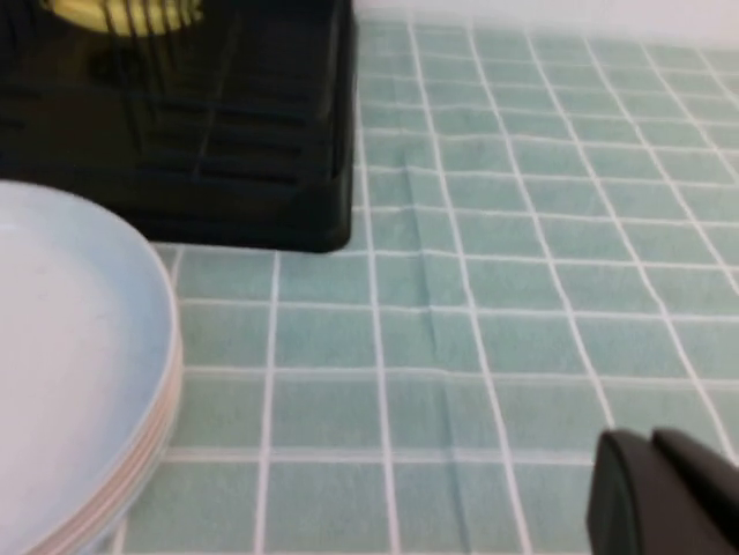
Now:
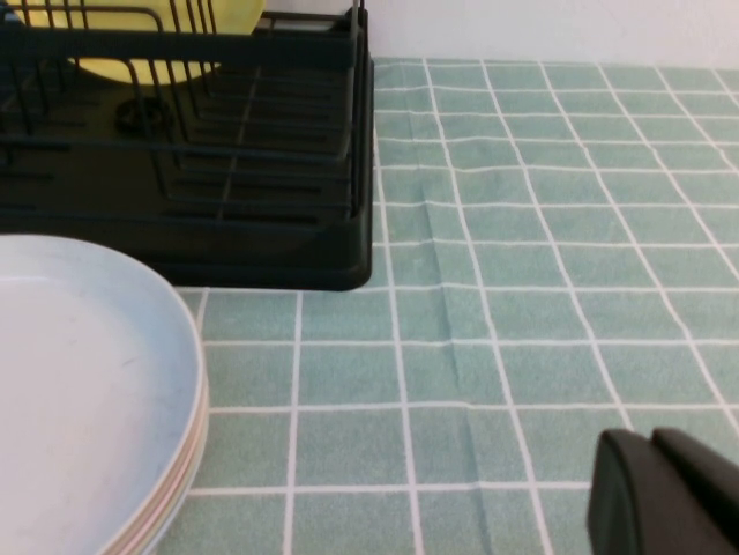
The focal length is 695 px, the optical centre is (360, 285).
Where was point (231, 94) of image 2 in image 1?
[210, 47]
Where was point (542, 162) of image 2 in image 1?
[525, 132]
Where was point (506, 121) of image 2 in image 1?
[490, 91]
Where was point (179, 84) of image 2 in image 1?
[157, 36]
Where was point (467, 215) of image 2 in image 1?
[448, 182]
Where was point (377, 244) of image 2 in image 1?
[357, 208]
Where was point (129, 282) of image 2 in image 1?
[102, 235]
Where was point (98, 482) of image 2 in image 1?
[66, 439]
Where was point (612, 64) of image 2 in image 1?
[598, 38]
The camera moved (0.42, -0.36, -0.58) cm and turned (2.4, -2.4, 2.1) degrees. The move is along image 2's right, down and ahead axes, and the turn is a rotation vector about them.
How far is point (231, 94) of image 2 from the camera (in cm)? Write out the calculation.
Match in image 1: (210, 47)
Lens distortion: small
Without the rotation = (210, 47) rotated by (-2.4, 2.4, -2.1) degrees = (234, 86)
Parallax in y = 86 - 94 = -8 px, too small to triangulate
Depth by eye ~ 51.1 cm
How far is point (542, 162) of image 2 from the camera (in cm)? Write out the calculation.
Match in image 1: (525, 132)
Lens distortion: small
Without the rotation = (525, 132) rotated by (-2.4, 2.4, -2.1) degrees = (549, 154)
Parallax in y = 154 - 162 = -8 px, too small to triangulate
Depth by eye ~ 48.8 cm
